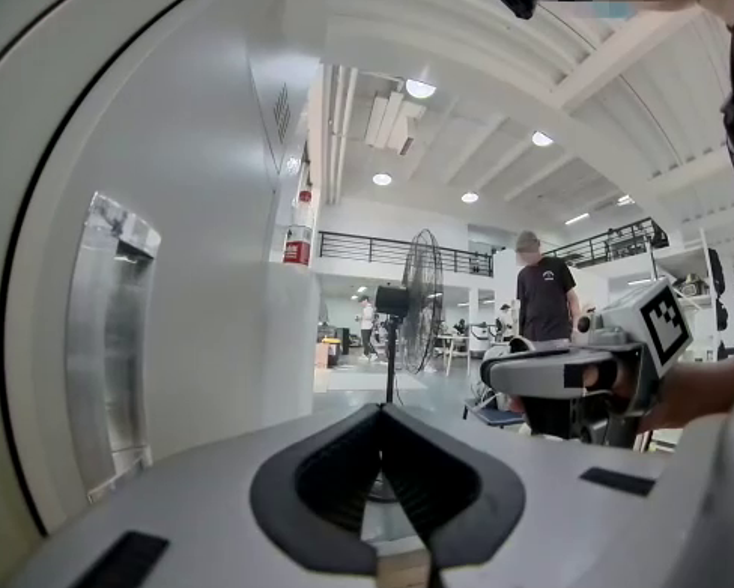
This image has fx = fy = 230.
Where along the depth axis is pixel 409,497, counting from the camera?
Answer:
It's about 0.078m away.
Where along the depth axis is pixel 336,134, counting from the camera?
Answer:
It's about 4.001m away.
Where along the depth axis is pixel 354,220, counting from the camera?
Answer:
It's about 5.779m away.
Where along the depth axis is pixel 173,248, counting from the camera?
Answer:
It's about 0.101m away.
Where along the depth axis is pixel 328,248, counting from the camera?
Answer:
It's about 5.684m away.
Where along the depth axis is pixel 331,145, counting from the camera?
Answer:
It's about 4.217m away.
